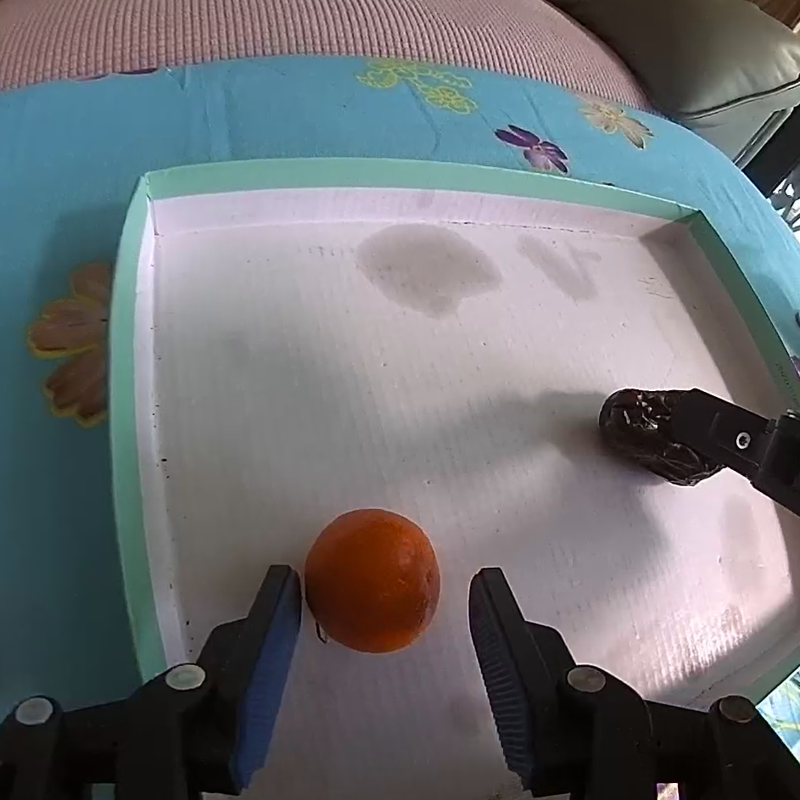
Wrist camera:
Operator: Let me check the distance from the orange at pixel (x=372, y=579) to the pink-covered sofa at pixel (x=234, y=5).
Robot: approximately 0.416 meters
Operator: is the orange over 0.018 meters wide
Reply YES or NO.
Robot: YES
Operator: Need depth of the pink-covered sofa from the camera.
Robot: approximately 0.281 meters
